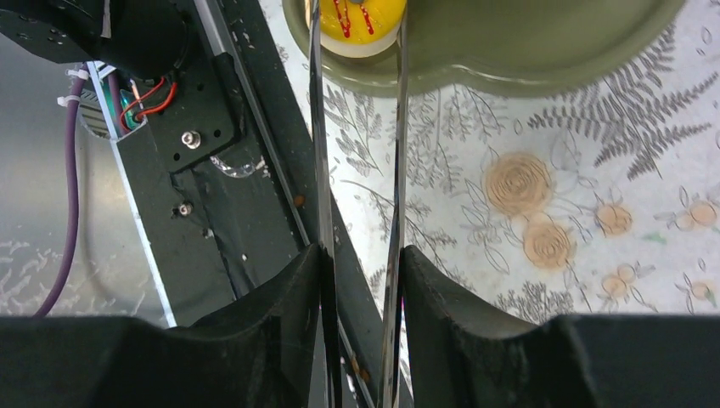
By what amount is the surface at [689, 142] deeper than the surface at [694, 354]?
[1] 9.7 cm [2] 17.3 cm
[2] 17.3 cm

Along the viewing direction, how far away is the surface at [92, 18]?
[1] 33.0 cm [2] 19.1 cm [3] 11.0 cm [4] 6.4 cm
[2] 19.1 cm

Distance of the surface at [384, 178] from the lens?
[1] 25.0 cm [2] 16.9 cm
[1] 25.0 cm

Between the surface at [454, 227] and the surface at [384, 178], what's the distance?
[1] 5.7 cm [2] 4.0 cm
[1] 5.7 cm

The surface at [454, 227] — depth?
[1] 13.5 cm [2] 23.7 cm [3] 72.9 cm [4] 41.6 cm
[2] 23.7 cm

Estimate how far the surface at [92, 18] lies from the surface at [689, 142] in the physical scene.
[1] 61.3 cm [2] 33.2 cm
[2] 33.2 cm

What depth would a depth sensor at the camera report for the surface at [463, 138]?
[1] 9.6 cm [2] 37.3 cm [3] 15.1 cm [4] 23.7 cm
[4] 23.7 cm

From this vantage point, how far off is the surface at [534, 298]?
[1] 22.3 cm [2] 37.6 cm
[1] 22.3 cm

